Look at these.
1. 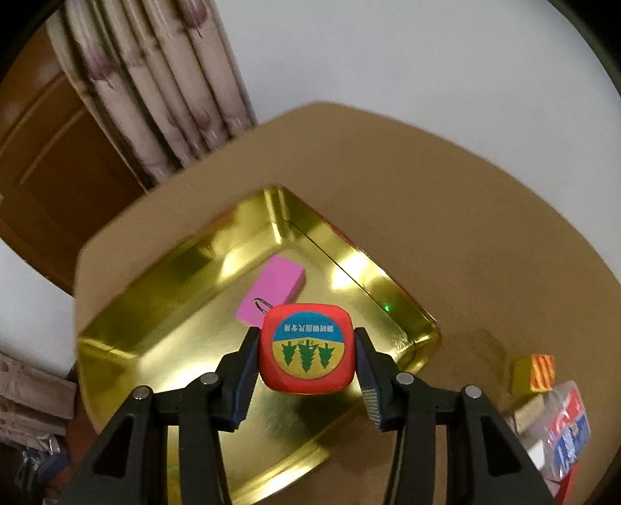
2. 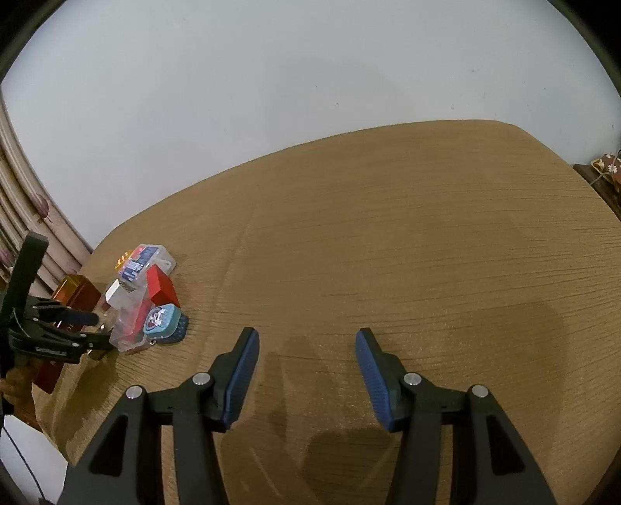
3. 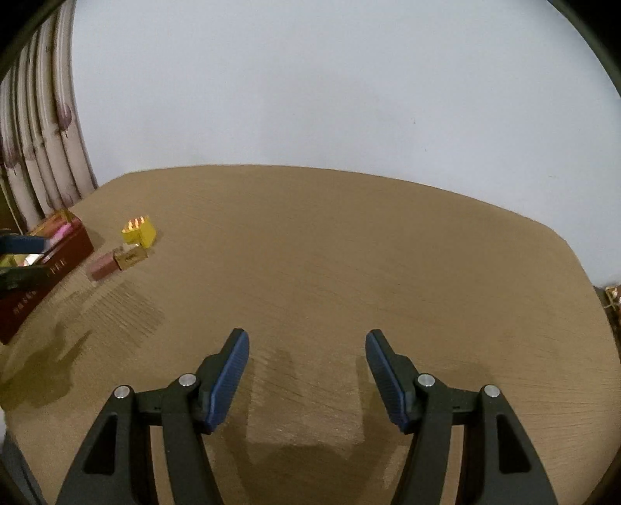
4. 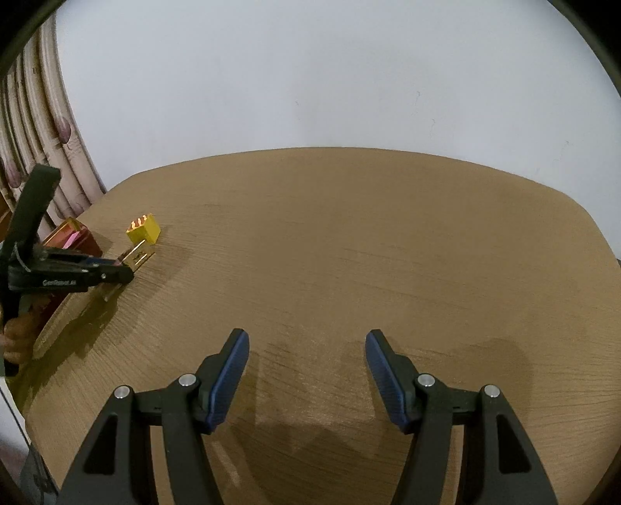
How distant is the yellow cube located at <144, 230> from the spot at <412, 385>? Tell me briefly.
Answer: About 305 mm, straight-line.
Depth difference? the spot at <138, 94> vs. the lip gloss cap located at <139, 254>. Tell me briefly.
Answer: 196 mm behind.
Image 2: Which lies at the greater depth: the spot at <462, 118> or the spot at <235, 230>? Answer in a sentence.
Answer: The farther one is the spot at <462, 118>.
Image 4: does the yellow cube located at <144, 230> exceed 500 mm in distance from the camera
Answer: nope
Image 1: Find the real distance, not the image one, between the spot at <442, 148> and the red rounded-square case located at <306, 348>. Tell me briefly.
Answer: Around 347 mm, point to point.
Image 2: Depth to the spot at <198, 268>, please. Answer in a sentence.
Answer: I'd estimate 244 mm.
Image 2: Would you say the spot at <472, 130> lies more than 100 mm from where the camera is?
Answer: yep
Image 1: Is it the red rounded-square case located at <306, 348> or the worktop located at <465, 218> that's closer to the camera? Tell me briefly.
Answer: The red rounded-square case, I think.
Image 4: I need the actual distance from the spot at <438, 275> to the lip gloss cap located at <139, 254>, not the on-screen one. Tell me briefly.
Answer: Somewhere around 305 mm.
